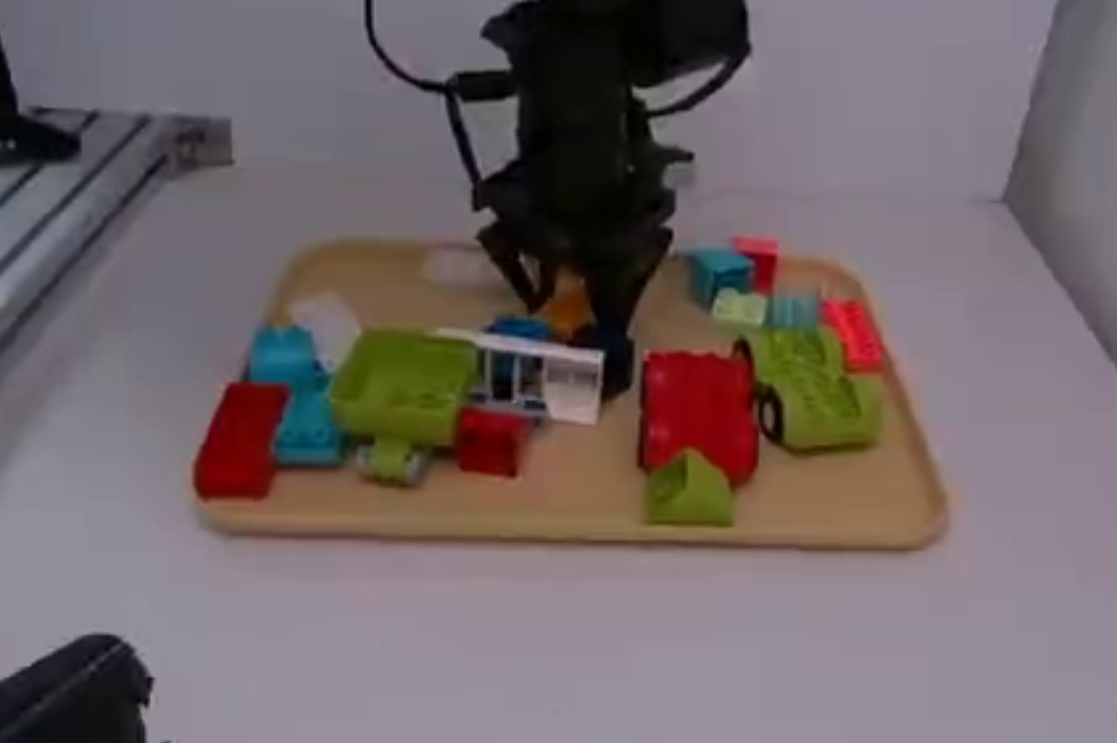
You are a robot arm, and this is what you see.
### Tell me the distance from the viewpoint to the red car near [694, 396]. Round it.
56 cm

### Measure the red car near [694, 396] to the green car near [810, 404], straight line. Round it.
6 cm

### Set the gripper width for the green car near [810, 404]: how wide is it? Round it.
7 cm

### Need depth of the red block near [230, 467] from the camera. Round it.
50 cm

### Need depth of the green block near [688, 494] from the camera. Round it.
50 cm

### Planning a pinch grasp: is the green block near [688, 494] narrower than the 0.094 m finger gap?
Yes

